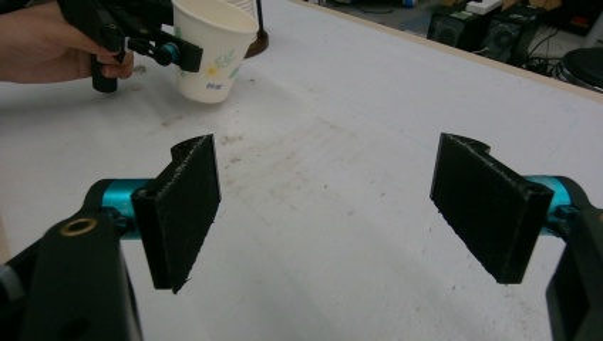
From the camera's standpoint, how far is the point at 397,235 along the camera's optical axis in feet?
0.70

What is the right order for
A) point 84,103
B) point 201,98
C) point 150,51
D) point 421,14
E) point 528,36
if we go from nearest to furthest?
point 150,51
point 201,98
point 84,103
point 528,36
point 421,14

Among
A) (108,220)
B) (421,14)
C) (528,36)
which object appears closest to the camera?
(108,220)

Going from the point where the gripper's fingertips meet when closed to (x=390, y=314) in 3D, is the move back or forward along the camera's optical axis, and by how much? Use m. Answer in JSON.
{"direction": "forward", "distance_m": 0.062}

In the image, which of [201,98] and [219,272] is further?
[201,98]

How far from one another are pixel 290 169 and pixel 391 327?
0.14 metres

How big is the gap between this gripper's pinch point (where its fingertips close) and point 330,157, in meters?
0.16

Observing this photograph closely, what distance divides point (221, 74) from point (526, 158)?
0.29 meters

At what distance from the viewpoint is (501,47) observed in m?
1.43

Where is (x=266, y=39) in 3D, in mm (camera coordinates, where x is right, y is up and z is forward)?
(-50, 189, 445)

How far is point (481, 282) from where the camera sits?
18.7 cm

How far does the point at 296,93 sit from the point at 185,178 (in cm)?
28.4

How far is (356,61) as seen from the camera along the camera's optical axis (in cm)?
40.9

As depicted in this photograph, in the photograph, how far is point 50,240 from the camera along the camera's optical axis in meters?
0.06

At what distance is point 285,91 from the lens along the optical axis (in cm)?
35.5

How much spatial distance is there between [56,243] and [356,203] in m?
0.19

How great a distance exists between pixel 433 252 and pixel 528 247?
137 millimetres

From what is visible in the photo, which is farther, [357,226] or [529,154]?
[529,154]

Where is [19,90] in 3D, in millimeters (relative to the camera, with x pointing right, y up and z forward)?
(-338, 96, 368)

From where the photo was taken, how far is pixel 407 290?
0.18m

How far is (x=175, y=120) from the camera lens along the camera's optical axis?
0.32 m

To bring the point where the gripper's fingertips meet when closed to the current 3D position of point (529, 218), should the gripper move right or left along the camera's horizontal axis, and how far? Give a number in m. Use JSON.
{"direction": "right", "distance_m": 0.044}

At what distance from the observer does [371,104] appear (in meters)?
0.33

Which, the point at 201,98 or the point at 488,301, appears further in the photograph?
the point at 201,98

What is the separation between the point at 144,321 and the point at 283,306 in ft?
0.26

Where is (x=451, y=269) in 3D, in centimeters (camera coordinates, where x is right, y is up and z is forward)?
(9.5, -6.3, 19.4)

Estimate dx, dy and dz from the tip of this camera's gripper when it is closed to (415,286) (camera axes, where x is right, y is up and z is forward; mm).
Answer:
(61, -64, 74)
